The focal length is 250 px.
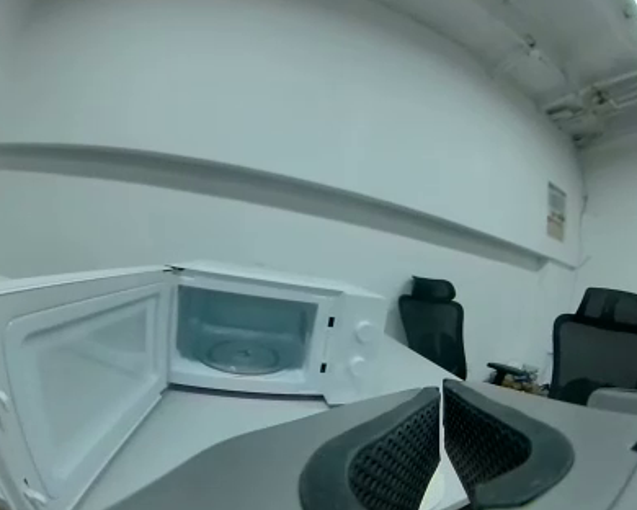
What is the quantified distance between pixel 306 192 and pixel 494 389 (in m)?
1.490

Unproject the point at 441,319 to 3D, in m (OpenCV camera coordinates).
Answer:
(0.848, 0.443, 1.556)

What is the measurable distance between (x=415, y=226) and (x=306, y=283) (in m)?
1.406

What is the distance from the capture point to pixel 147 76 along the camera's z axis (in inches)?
43.99

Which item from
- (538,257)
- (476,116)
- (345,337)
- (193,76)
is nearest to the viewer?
(345,337)

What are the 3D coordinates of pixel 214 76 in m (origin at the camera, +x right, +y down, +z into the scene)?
(-0.610, -1.051, 1.215)

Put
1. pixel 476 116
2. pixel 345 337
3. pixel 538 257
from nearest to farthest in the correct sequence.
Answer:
pixel 345 337
pixel 476 116
pixel 538 257

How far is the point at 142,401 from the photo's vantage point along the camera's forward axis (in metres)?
0.337

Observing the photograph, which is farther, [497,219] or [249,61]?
[497,219]

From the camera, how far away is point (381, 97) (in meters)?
1.465

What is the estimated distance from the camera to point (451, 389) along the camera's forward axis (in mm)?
92

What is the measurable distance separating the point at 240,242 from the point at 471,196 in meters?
1.669

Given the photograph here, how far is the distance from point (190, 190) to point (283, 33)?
46.57 inches

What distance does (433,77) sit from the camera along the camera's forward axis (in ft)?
5.178

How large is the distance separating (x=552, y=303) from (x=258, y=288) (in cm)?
341.3

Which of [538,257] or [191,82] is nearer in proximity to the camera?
[191,82]

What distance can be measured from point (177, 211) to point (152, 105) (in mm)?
640

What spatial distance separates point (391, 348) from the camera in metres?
0.980

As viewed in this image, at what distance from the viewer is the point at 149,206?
127.7 centimetres

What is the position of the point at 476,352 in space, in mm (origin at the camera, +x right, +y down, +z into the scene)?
(1415, 871, 1896)

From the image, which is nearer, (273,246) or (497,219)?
(273,246)

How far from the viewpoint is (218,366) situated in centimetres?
50.4

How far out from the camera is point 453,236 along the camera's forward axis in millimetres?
1782
